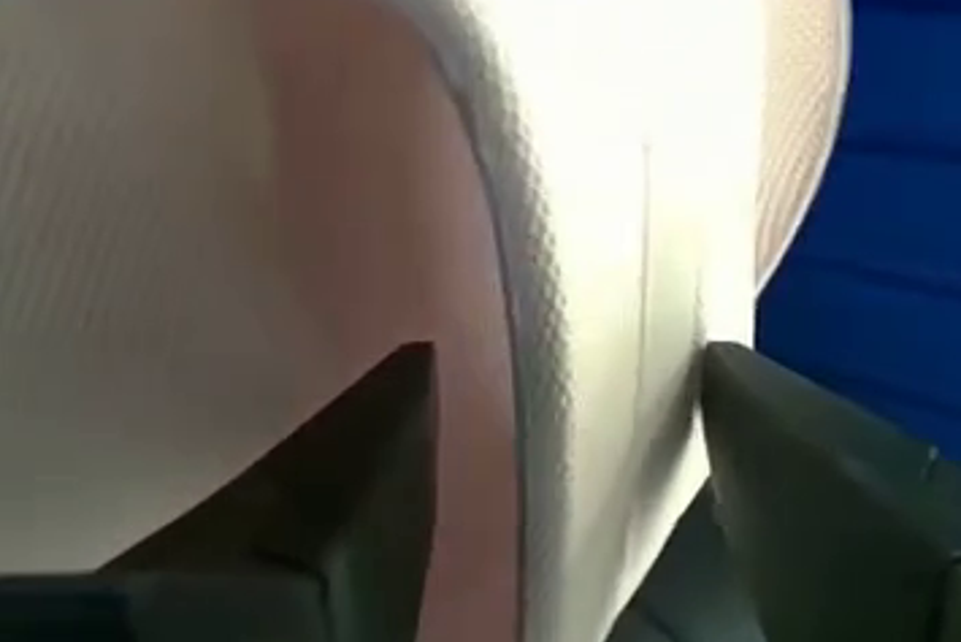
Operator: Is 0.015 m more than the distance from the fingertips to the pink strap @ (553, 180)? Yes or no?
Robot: no
